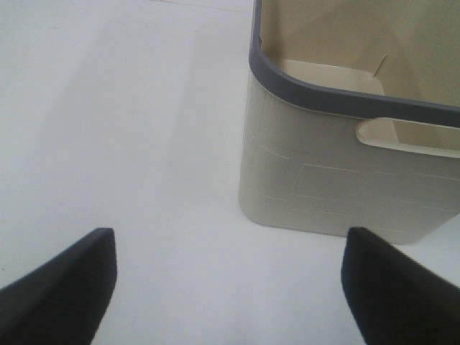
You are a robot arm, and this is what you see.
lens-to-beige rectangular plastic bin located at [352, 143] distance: 263 mm
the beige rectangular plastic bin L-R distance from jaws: 92 mm right
